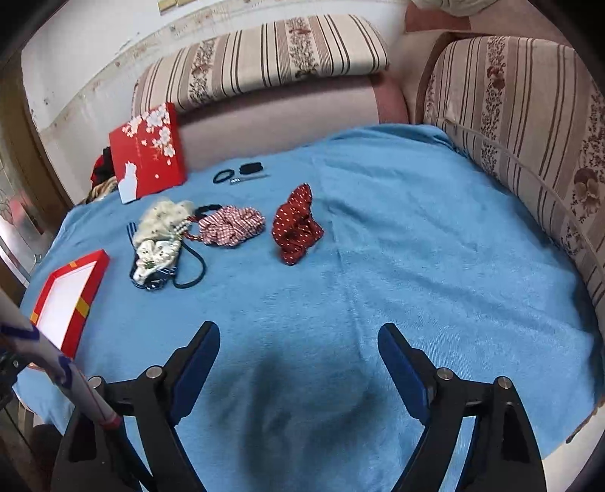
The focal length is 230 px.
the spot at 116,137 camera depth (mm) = 436
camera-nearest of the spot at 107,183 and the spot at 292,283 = spot at 292,283
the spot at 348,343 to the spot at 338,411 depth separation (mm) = 40
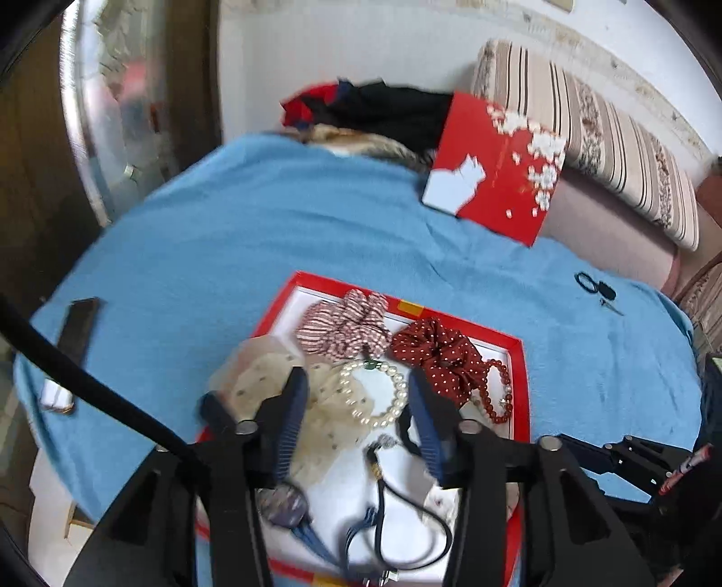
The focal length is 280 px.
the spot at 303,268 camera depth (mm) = 324
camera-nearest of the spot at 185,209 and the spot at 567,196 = spot at 185,209
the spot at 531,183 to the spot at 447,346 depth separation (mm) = 157
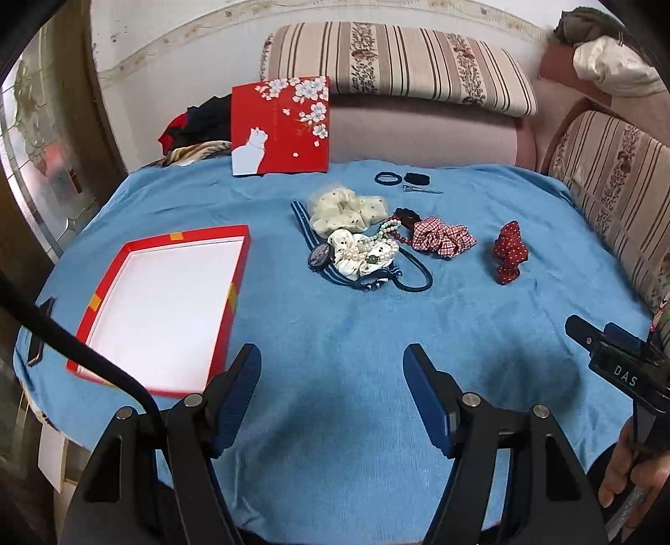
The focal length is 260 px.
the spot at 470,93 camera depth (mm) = 426
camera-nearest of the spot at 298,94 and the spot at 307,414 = spot at 307,414
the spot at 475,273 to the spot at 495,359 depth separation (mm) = 90
